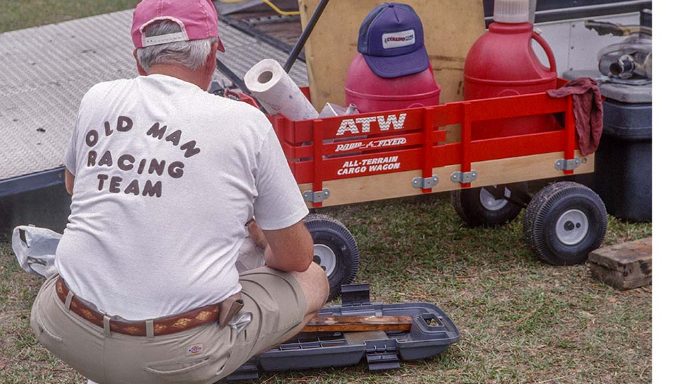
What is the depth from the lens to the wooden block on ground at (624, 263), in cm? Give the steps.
Edge pixels: (588, 263), (652, 263)
Real span across the line of sight ≈ 26.5 cm
Apparent span = 652 − 588 = 64 px
Focal length ≈ 890 px
Distance from the camera = focal length × real span ÷ apparent span = 890 × 26.5 ÷ 64 = 368.5 cm
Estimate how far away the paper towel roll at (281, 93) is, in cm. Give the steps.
Edge pixels: (261, 60), (309, 119)
Real span across the line of sight ≈ 29.8 cm
Apparent span = √((309 − 261)² + (119 − 60)²) = 76 px
Distance from the camera = focal length × real span ÷ apparent span = 890 × 29.8 ÷ 76 = 349.0 cm
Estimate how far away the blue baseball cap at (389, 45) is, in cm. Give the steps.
Edge pixels: (393, 2), (393, 78)
Real span across the line of sight ≈ 31.0 cm
Apparent span = 78 − 2 = 76 px
Distance from the camera = focal length × real span ÷ apparent span = 890 × 31.0 ÷ 76 = 363.0 cm
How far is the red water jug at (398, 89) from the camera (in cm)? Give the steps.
Edge pixels: (345, 80), (439, 98)
Real span across the line of sight ≈ 39.9 cm
Apparent span = √((439 − 345)² + (98 − 80)²) = 96 px
Distance from the camera = focal length × real span ÷ apparent span = 890 × 39.9 ÷ 96 = 369.9 cm
